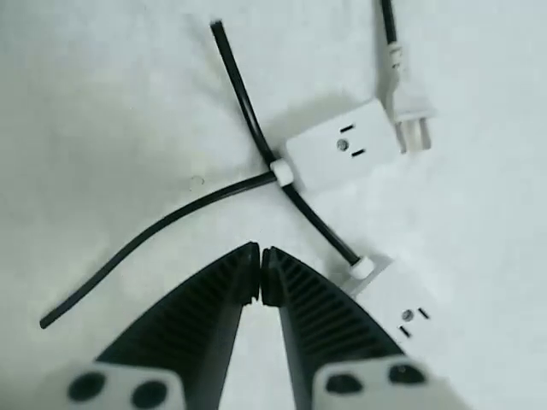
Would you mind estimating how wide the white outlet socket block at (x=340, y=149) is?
2.9cm.
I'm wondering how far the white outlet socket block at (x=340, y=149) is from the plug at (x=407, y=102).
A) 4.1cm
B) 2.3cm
A) 4.1cm
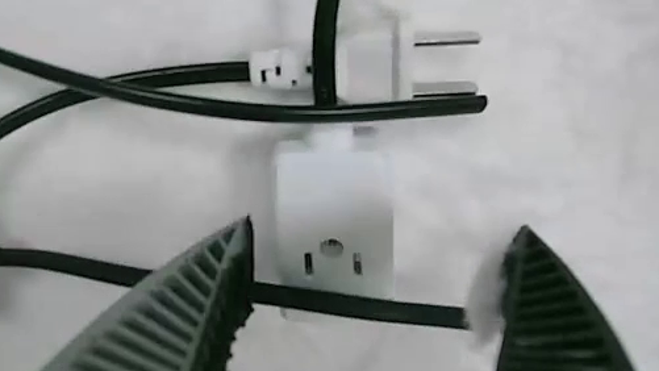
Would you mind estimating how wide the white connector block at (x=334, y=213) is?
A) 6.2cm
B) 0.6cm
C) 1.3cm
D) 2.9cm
D) 2.9cm
